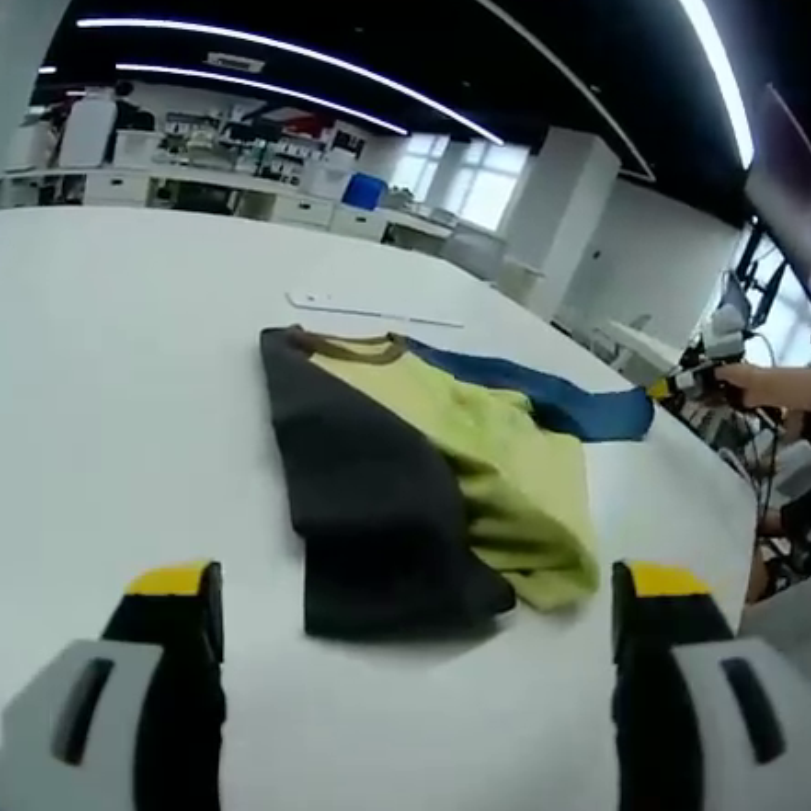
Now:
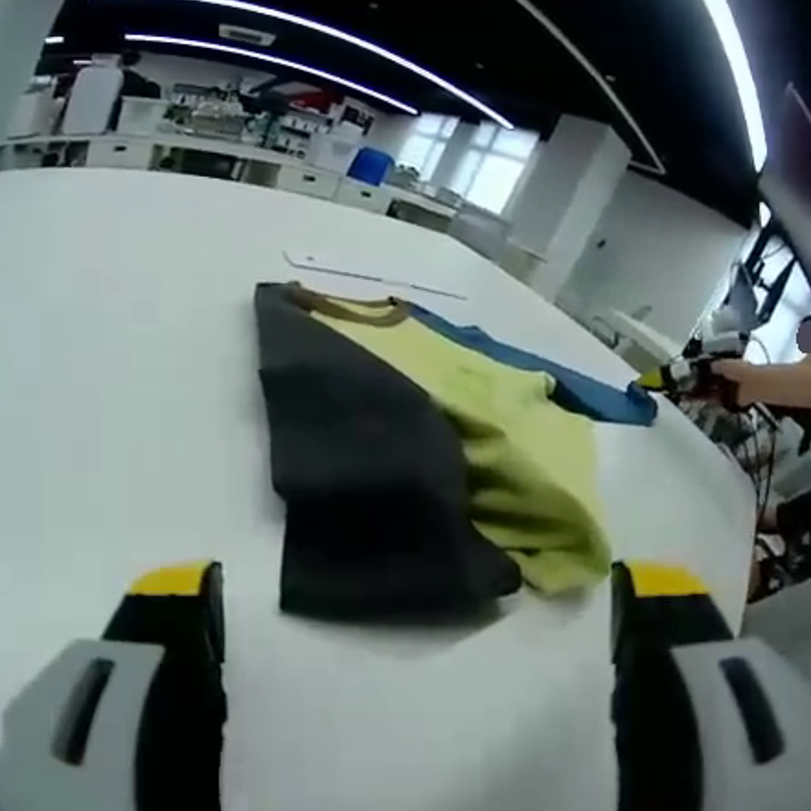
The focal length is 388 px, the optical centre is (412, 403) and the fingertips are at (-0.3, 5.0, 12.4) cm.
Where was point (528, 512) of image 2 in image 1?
[522, 537]
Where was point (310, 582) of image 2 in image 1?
[327, 608]
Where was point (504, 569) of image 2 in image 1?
[500, 592]
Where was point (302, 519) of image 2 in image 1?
[317, 553]
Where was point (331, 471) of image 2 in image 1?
[339, 507]
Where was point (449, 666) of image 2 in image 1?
[452, 679]
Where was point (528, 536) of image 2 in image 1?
[523, 558]
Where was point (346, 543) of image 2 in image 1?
[357, 572]
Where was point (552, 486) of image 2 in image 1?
[542, 514]
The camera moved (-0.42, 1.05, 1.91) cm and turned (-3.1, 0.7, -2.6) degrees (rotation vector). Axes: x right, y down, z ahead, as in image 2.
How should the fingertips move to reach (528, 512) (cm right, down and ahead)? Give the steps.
In image 1: (522, 537)
Lens distortion: small
Without the rotation = (522, 537) rotated by (3.1, -0.7, 2.6) degrees = (509, 518)
Parallax in x = 509 − 528 = -19 px
Pixels from centre = 509 − 412 = 97 px
Depth = (focal length × move right − pixels from centre × move ahead) / parallax = (388 × (-0.42) − 97 × 1.91) / (-19) = (-162.96 − 185.27) / (-19) = -348.23 / (-19) = 18.3 cm
Right of the camera ≈ 5.8 cm
Down from the camera ≈ 5.4 cm
From the fingertips = (right, down, depth) − fingertips = (5.8, 5.4, 18.3) − (-0.3, 5.0, 12.4) = (6.1, 0.4, 5.9) cm
Is that point where the fingertips would close? no
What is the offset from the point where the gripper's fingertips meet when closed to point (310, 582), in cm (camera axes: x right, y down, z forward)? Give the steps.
In image 1: (327, 608)
Lens distortion: too large to triangulate
Estimated depth ≈ 13.5 cm
Right of the camera ≈ -4.0 cm
Down from the camera ≈ 6.9 cm
From the fingertips = (right, down, depth) − fingertips = (-4.0, 6.9, 13.5) − (-0.3, 5.0, 12.4) = (-3.7, 1.9, 1.1) cm
Is that point where the fingertips would close? no
